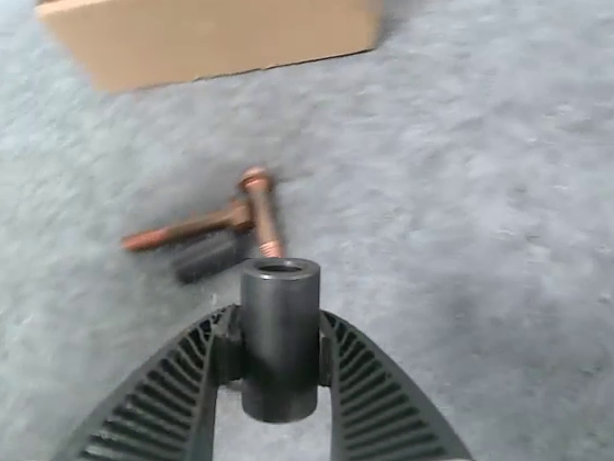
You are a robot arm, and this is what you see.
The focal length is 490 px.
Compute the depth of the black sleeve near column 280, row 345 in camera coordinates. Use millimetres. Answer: 118 mm
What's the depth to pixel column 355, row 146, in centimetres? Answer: 27.1 cm
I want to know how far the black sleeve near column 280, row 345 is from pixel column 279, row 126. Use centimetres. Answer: 19.3 cm
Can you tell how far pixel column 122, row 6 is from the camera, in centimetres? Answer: 27.4 cm
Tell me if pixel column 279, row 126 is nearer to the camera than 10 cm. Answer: nope
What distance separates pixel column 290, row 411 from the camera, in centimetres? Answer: 12.3 cm
